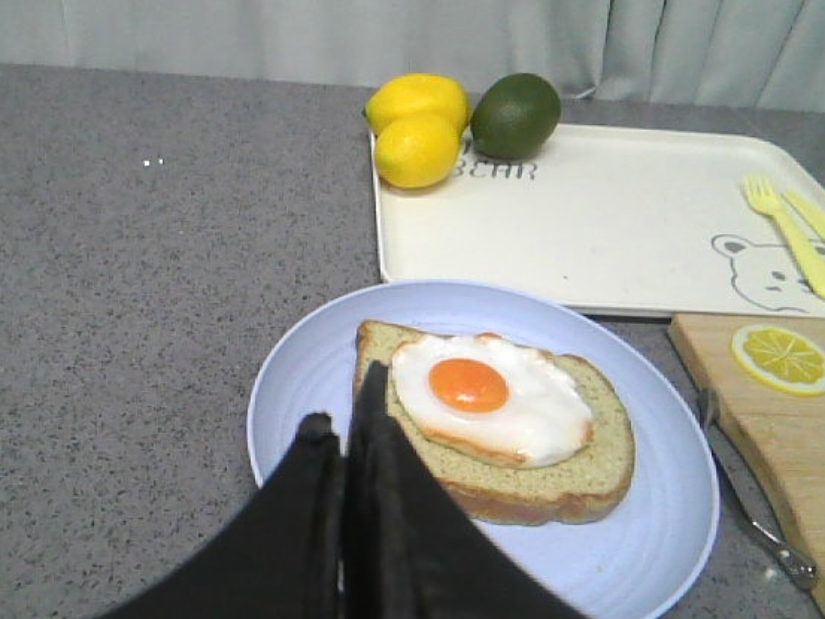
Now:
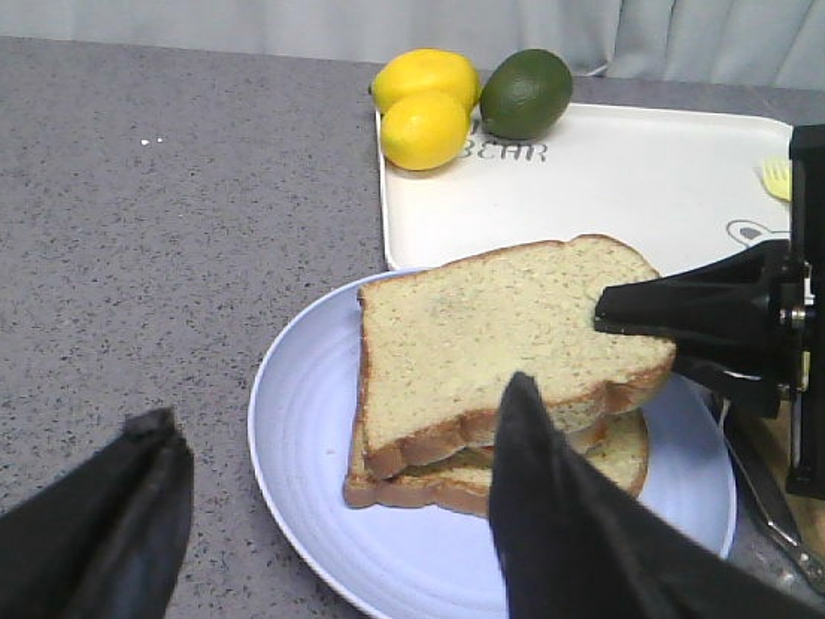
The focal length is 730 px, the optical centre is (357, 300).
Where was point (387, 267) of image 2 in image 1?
[381, 280]
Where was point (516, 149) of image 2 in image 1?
[507, 168]
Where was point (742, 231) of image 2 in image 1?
[726, 245]
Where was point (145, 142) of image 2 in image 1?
[147, 163]
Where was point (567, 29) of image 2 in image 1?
[555, 53]
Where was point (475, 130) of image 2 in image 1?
[466, 150]
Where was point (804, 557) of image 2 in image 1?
[786, 554]
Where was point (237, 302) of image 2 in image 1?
[237, 314]
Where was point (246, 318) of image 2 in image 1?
[245, 329]
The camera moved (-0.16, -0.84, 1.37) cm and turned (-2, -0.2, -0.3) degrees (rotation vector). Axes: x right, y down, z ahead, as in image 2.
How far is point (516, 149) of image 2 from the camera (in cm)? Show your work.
Same point in image 1: (507, 168)
Lens distortion: small
Without the rotation = (507, 168) rotated by (2, 0.2, 0.3) degrees = (511, 142)
Parallax in y = 142 - 149 = -7 px, too small to triangulate
Depth by eye: about 60.5 cm
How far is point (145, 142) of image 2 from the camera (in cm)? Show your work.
Same point in image 1: (147, 163)
Lens distortion: small
Without the rotation = (147, 163) rotated by (2, 0.2, 0.3) degrees = (149, 135)
Parallax in y = 135 - 142 = -7 px, too small to triangulate
Depth by eye: about 56.8 cm
